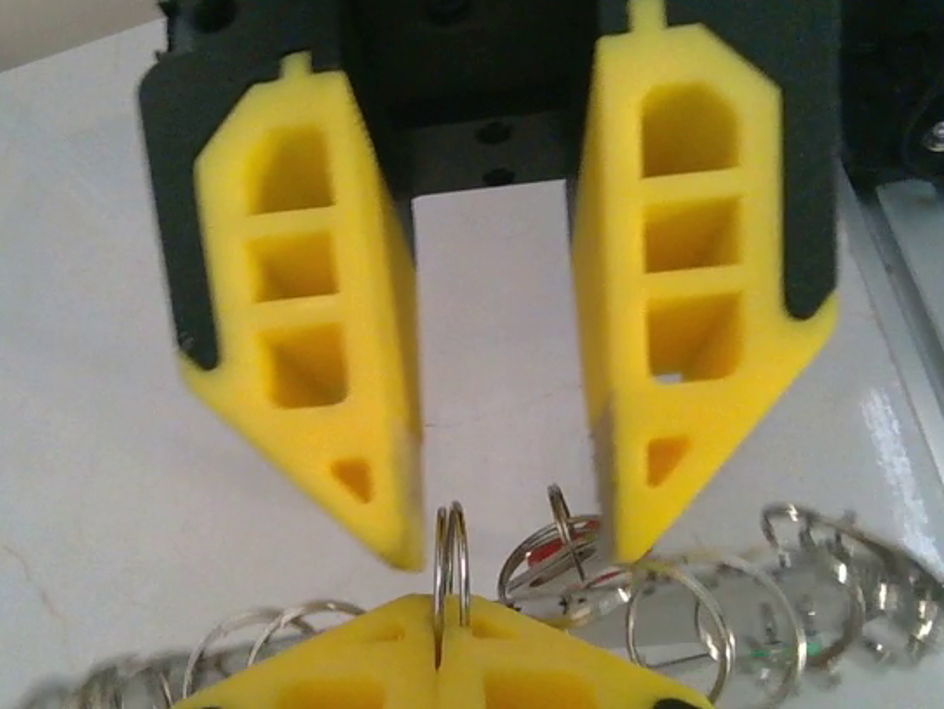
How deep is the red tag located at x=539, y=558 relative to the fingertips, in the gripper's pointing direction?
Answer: 0.144 m
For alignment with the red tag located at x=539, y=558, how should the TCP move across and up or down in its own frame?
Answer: Right 0.040 m and down 0.110 m
